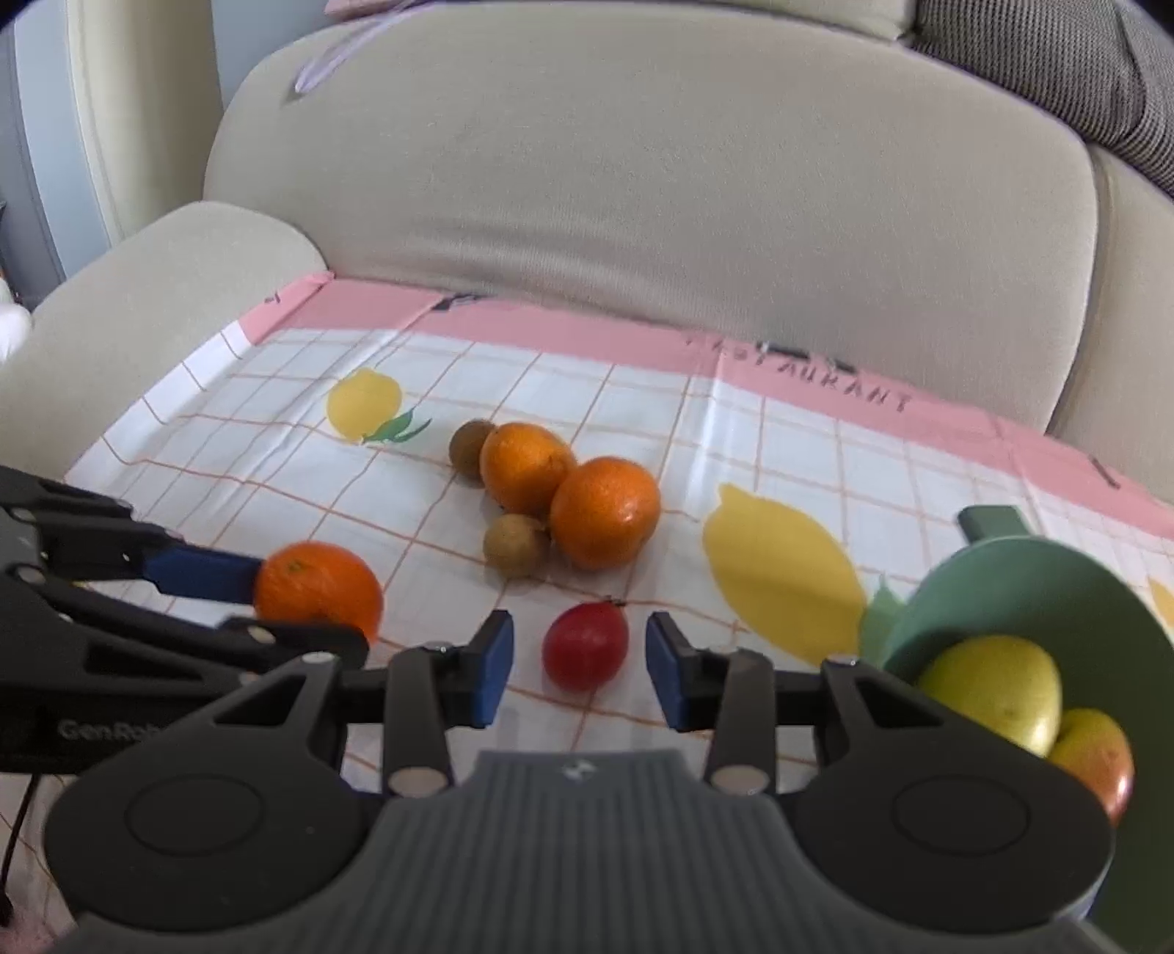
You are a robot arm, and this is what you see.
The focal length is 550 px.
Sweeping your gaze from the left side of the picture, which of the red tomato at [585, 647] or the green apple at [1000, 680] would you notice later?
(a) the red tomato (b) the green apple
(b) the green apple
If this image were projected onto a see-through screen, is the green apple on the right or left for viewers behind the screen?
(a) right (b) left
(b) left
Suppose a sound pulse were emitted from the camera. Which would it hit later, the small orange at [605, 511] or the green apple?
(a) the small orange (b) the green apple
(a) the small orange
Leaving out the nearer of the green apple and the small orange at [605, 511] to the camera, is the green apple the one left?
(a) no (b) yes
(a) no
